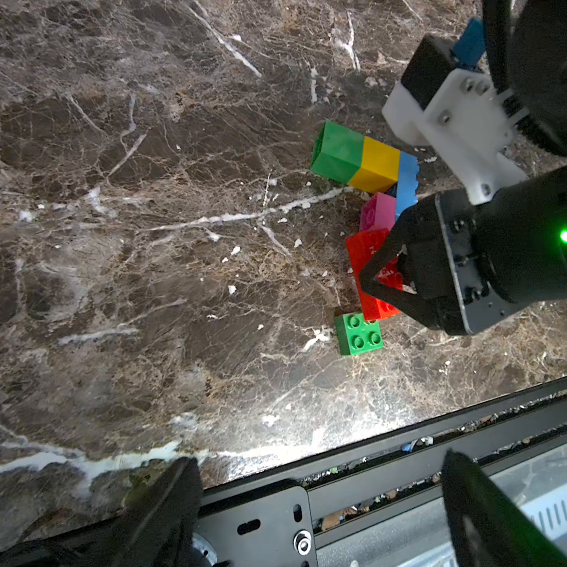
Say the move that gets the fingers lined up with the red brick near 363,246. Give it in centimeters. Use signs: + is right and up.
Answer: +3.6, +0.0
Left or right: where is the loose green brick near 359,334 relative to the jaws?
Answer: right
How far forward must the end effector still travel before its fingertips come level with the loose green brick near 359,334, in centimeters?
Answer: 16.2
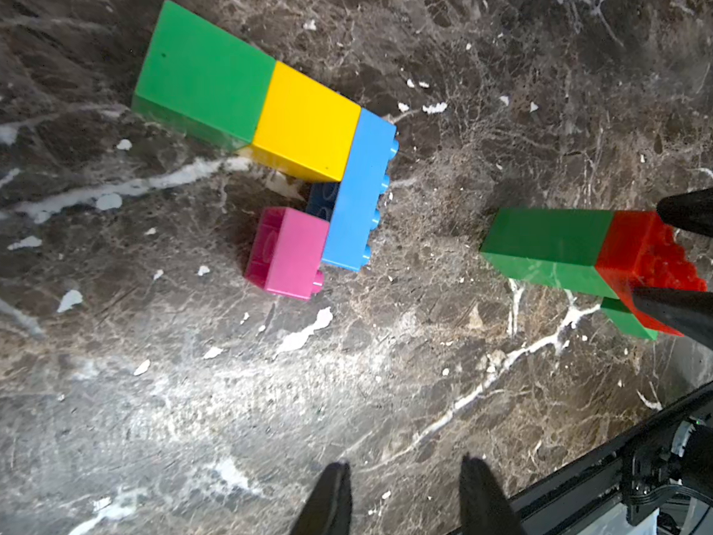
Say the move that gets the fingers lined up with the blue brick near 361,194. Give it in centimeters. Positive means right and up.
Answer: -1.6, +2.3
How far forward must the end effector still travel before its fingertips come level with the blue brick near 361,194, in centimeters?
Answer: 10.8
